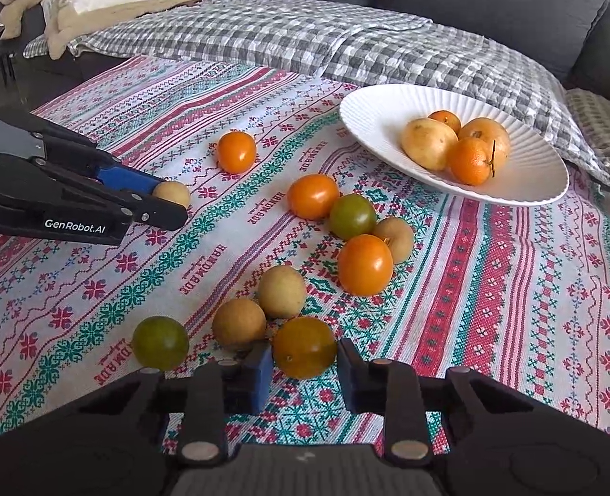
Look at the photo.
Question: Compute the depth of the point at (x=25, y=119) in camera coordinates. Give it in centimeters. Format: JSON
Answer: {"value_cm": 16.9}

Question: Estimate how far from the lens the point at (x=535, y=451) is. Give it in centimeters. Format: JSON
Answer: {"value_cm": 4.7}

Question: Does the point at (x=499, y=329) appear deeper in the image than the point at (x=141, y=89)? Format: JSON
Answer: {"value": false}

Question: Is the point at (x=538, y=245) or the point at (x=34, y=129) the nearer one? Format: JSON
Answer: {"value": "point at (x=34, y=129)"}

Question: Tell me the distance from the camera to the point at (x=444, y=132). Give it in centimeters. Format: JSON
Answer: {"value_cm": 26.5}

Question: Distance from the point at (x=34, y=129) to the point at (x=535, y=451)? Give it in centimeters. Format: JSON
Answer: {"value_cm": 26.8}

